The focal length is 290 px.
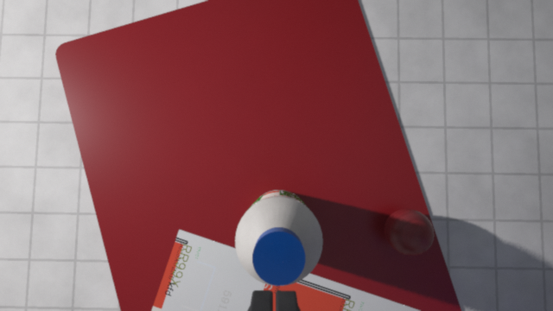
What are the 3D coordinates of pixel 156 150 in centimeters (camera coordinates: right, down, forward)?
(-12.6, -0.5, 30.4)

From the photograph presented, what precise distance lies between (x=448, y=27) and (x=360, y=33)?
0.315 feet

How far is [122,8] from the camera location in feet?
1.039

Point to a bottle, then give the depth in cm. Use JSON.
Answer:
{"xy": [278, 242], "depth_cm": 16.2}

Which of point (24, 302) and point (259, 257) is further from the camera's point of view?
point (24, 302)

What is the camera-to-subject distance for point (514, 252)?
29.6 cm

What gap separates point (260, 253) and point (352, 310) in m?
0.185

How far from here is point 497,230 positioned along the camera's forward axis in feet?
0.975

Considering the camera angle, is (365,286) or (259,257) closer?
(259,257)

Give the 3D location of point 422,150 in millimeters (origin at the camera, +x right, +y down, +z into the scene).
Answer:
(154, -5, 303)

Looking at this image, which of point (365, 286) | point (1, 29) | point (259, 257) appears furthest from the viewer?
point (1, 29)

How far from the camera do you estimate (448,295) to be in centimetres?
29.1

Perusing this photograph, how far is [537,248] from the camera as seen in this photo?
29.6cm

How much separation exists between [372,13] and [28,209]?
42.1 centimetres

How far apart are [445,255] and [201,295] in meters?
0.252

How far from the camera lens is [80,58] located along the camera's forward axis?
31.1 centimetres

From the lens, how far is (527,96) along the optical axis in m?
0.306

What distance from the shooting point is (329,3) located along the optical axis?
31.2cm
